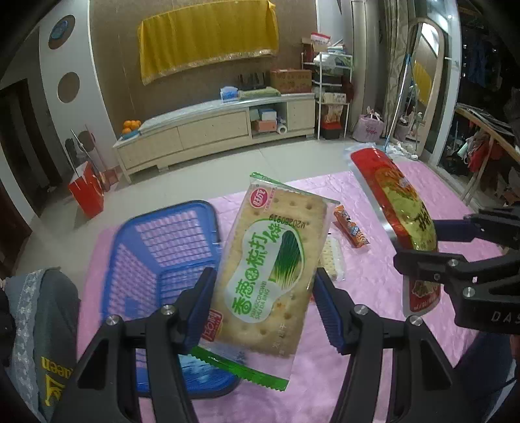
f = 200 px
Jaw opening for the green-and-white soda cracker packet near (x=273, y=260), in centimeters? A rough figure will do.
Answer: around 5cm
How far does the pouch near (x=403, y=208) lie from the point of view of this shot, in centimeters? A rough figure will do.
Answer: around 11cm
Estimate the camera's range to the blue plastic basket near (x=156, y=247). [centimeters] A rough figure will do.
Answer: around 32cm
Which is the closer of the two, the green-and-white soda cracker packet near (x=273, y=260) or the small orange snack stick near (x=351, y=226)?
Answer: the green-and-white soda cracker packet
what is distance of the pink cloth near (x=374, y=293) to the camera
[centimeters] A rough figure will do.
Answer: around 29cm
